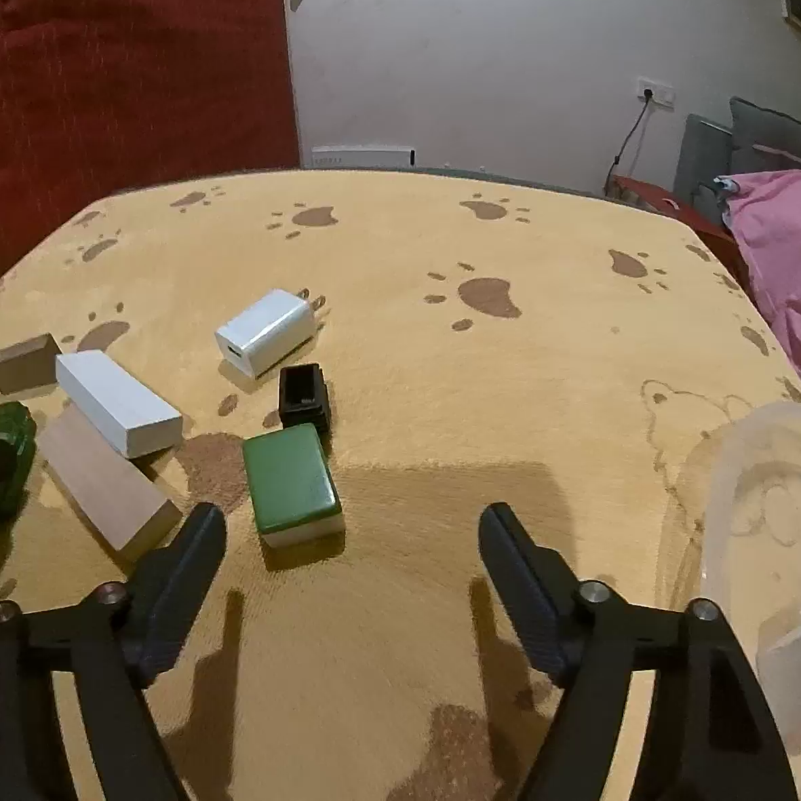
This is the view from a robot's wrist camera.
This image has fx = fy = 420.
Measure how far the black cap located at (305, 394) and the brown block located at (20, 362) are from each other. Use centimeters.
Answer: 18.7 cm
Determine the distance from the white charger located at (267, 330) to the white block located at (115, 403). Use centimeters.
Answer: 7.8 cm
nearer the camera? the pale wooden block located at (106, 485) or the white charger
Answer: The pale wooden block
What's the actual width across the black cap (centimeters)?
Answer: 2.0 cm
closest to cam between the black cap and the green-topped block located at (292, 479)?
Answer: The green-topped block
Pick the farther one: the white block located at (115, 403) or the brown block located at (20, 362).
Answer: The brown block
